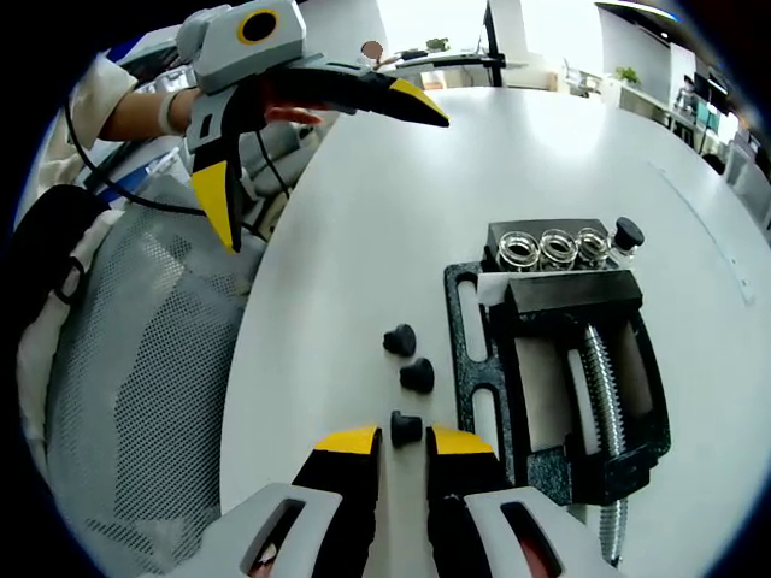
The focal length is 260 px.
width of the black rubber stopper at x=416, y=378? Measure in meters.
Approx. 0.018 m.
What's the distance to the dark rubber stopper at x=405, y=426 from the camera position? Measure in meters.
Approx. 0.115 m.
